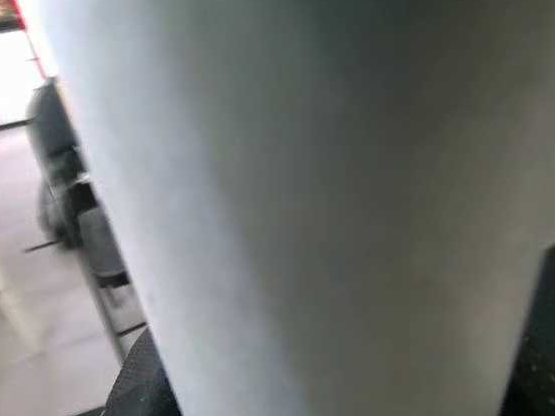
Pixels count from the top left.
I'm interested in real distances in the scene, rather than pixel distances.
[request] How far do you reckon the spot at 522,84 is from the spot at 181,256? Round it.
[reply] About 2 inches.
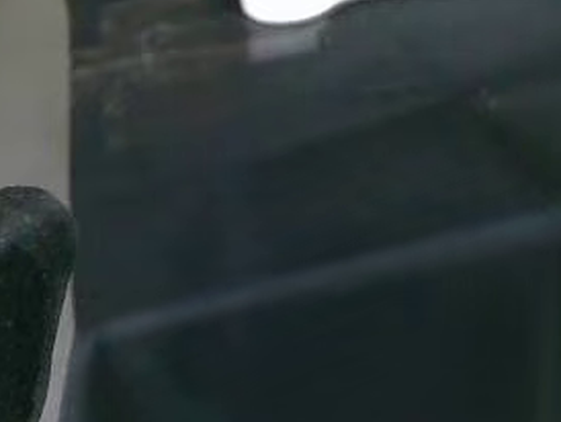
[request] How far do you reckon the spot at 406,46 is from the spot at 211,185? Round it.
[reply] About 5 inches.
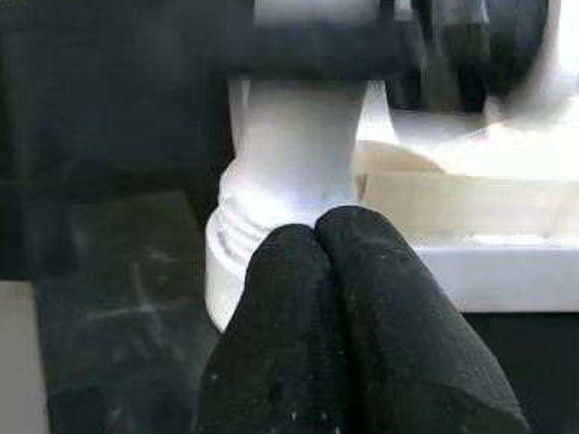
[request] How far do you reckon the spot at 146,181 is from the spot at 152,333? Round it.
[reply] About 4 inches.
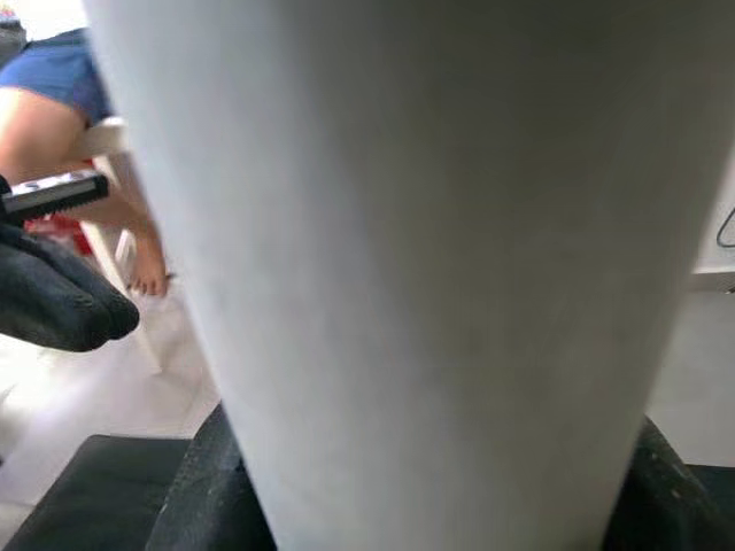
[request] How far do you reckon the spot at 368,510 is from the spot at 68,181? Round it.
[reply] About 10 inches.
